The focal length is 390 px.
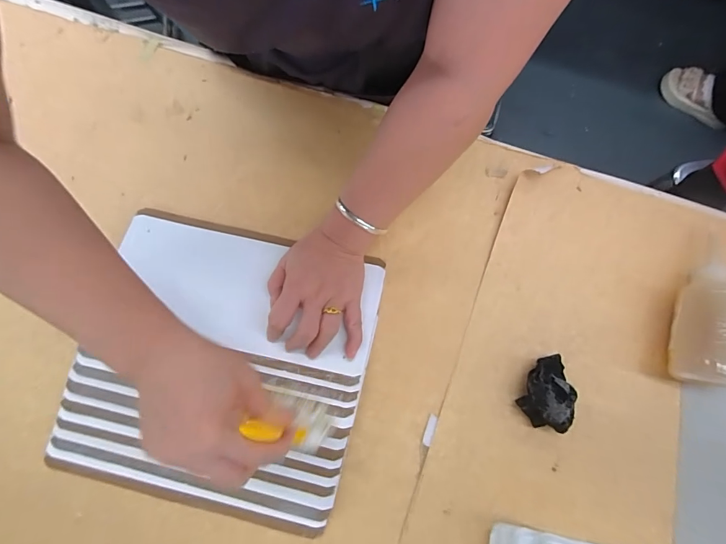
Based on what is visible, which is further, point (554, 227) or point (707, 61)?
point (707, 61)

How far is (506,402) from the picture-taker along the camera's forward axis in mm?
392

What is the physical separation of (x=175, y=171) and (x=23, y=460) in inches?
13.30

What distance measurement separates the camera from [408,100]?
309 mm

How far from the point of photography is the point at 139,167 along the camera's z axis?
0.476m

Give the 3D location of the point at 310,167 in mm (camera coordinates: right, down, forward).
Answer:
(-61, -124, 464)

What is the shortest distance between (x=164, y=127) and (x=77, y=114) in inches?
4.35

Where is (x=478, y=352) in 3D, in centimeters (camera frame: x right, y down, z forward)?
(12.4, 8.6, 40.7)

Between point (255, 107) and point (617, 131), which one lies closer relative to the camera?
point (255, 107)

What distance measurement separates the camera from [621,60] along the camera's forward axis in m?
1.342

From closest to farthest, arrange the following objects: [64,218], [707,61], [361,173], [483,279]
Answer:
[64,218] → [361,173] → [483,279] → [707,61]

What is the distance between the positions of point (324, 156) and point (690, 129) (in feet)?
4.823

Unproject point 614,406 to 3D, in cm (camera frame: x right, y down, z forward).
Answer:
(25.7, 13.7, 38.2)

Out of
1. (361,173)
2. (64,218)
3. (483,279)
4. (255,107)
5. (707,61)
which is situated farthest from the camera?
(707,61)

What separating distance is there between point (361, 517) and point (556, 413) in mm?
215

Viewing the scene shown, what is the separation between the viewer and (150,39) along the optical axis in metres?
0.503

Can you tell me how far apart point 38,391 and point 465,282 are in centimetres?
46.4

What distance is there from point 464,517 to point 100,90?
0.643 m

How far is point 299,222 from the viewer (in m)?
0.451

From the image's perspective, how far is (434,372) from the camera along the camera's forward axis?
1.325 ft

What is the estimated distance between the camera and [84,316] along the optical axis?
0.261m

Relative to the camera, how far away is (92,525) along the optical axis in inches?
15.13

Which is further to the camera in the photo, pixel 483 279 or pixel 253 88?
pixel 253 88
